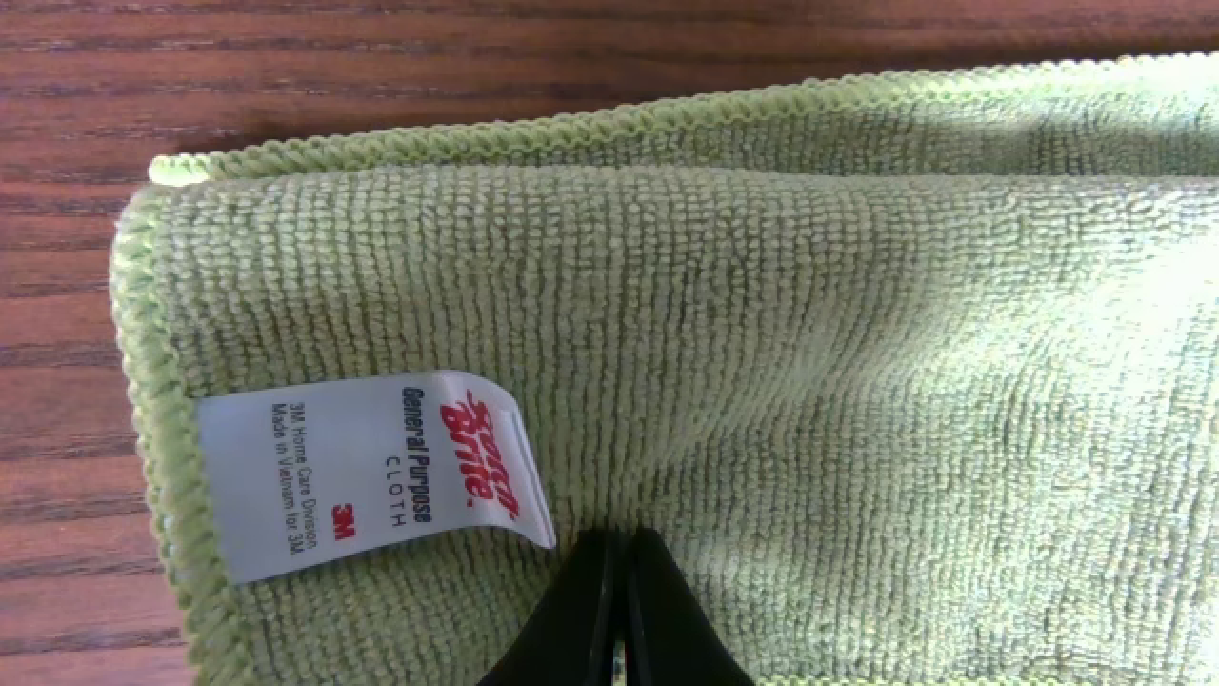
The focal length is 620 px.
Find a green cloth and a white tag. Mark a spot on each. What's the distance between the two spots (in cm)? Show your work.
Green cloth: at (831, 298), depth ≈ 8.2 cm
White tag: at (362, 464), depth ≈ 8.0 cm
Difference in the image plane ≈ 6.5 cm
Depth difference = 8.2 − 8.0 = 0.2 cm
Total distance = √(difference in the image plane² + depth difference²) = √(6.5² + 0.2²) = 6.5 cm
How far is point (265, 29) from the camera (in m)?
0.085
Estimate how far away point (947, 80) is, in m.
0.093
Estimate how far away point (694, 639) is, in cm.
6.1
